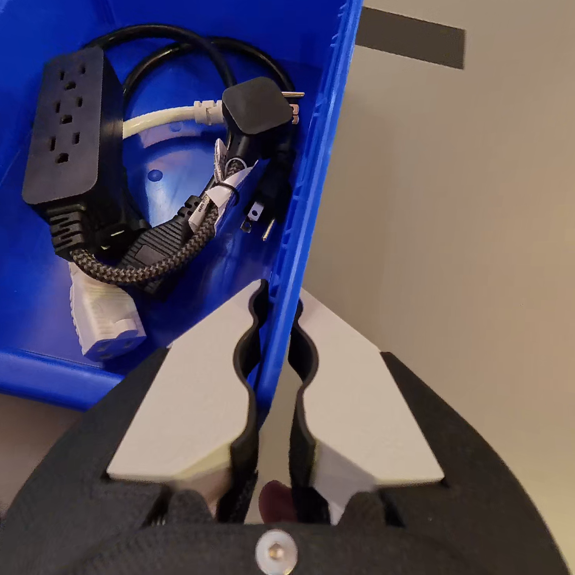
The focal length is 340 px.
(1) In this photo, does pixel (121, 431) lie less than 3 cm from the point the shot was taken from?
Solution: no
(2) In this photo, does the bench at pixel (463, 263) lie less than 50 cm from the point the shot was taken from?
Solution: yes
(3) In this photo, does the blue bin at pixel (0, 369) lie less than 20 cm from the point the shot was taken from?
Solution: yes
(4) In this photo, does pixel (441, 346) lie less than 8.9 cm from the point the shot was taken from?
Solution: no
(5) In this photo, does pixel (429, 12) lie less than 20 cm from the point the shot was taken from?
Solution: no
